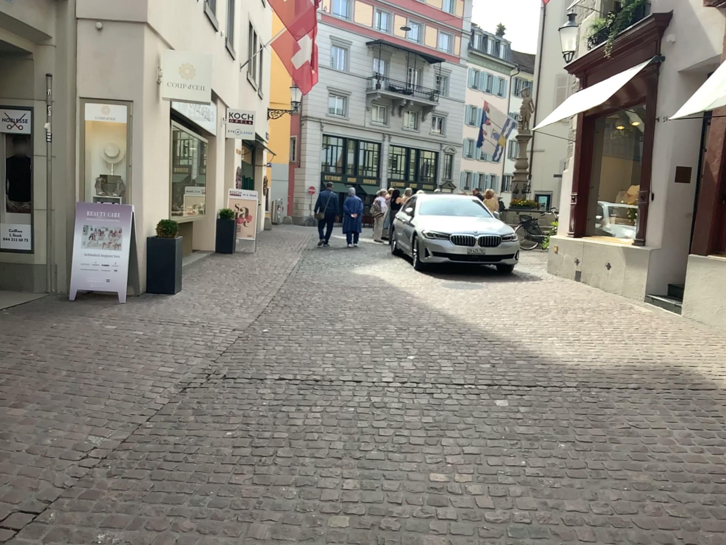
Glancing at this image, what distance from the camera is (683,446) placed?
10.8 ft

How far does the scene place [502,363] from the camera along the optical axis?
4.85 metres

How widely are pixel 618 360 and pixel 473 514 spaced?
2.92 meters

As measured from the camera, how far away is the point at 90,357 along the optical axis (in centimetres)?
480

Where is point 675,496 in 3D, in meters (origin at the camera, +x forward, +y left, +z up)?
(2.75, -1.44, -1.01)

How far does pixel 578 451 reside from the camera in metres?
3.20

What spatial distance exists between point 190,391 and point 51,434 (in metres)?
0.95

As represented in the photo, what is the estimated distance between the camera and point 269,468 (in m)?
3.02

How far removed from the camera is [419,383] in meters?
4.34

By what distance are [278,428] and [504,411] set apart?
140 centimetres

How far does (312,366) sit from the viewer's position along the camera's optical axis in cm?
476

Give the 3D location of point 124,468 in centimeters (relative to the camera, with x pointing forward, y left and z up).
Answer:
(301, 115, -97)

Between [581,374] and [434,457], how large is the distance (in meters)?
1.92

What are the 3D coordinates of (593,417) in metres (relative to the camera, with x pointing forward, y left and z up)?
(3.68, -1.42, -0.87)

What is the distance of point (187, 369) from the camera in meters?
4.63

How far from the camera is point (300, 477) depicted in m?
2.93

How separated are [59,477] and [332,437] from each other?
1369 mm
